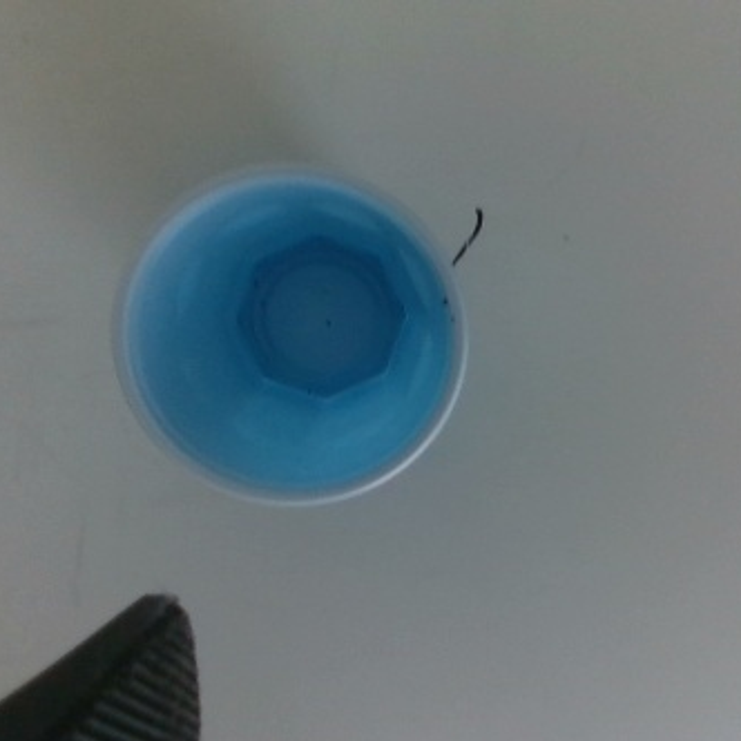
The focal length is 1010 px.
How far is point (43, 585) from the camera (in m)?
0.296
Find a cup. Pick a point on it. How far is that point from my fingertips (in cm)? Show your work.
Where the fingertips would meet: pixel (507, 668), depth ≈ 11.9 cm
Cup: pixel (295, 335), depth ≈ 29.1 cm
Ahead = object depth - fingertip depth = 29.1 - 11.9 = 17.2 cm
Right of the fingertips ≈ -5.2 cm
Down from the fingertips ≈ -5.0 cm
Total distance = √(ahead² + right² + down²) = √(17.2² + (-5.2)² + (-5.0)²) = 18.7 cm
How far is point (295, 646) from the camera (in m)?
0.304
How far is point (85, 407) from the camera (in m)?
0.291
